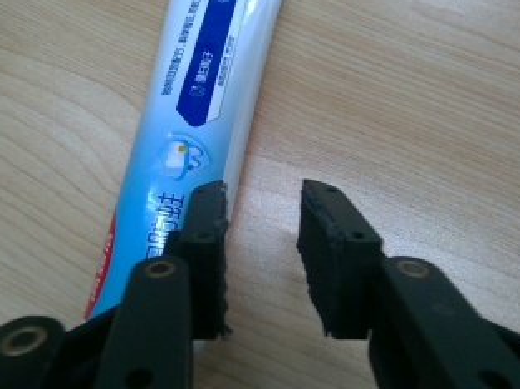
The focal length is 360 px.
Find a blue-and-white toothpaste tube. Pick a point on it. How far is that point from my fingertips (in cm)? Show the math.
Where the fingertips would meet: at (260, 217), depth ≈ 11.2 cm
Blue-and-white toothpaste tube: at (186, 153), depth ≈ 11.5 cm
Forward = object depth - fingertip depth = 11.5 - 11.2 = 0.3 cm
Right of the fingertips ≈ -2.3 cm
Down from the fingertips ≈ -2.0 cm
Total distance = √(forward² + right² + down²) = √(0.3² + (-2.3)² + (-2.0)²) = 3.1 cm
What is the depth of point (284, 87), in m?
0.16
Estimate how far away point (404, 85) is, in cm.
15.1
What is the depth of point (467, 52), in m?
0.15
